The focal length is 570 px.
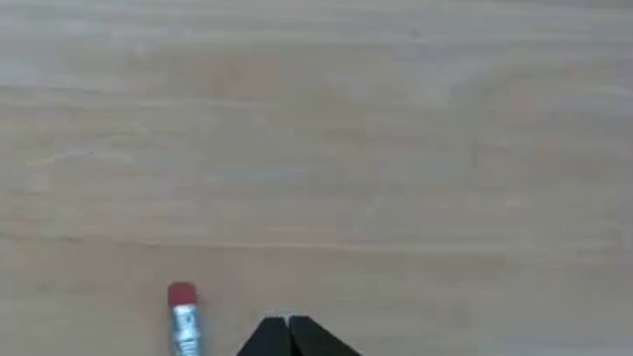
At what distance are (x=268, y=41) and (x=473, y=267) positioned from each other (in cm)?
9.2

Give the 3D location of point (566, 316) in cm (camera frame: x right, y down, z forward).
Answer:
(6.5, 3.7, 15.8)

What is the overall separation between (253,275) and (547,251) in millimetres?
82

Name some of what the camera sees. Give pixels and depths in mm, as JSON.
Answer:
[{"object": "yellow pencil", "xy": [186, 353], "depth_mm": 131}]

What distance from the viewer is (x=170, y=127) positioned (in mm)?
164

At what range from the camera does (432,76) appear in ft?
0.62

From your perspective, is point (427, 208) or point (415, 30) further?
point (415, 30)

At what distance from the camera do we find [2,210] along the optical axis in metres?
0.14

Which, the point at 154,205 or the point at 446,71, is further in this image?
the point at 446,71

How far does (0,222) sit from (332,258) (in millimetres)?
89

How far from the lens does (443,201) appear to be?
6.62 inches

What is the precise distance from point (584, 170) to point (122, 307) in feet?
0.46

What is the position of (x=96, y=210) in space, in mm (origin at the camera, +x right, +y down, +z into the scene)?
(-60, 9, 148)

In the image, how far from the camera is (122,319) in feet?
0.44

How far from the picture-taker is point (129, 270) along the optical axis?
0.14 m

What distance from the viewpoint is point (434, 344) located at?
0.15 metres

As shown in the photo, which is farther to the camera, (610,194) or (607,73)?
(607,73)

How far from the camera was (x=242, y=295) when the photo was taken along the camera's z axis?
0.471 feet
